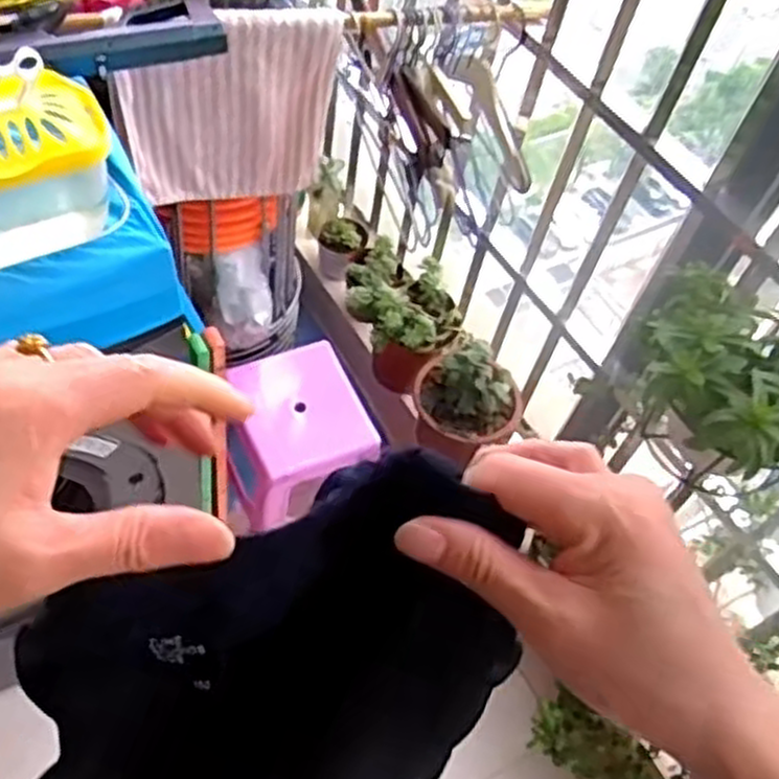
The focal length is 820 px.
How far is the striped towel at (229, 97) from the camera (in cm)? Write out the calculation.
Edges: (111, 77), (334, 77)
True span ≈ 29.9 cm
Apparent span = 334 - 111 = 223 px
Distance = focal length · true span / apparent span = 820 · 29.9 / 223 = 109.9 cm
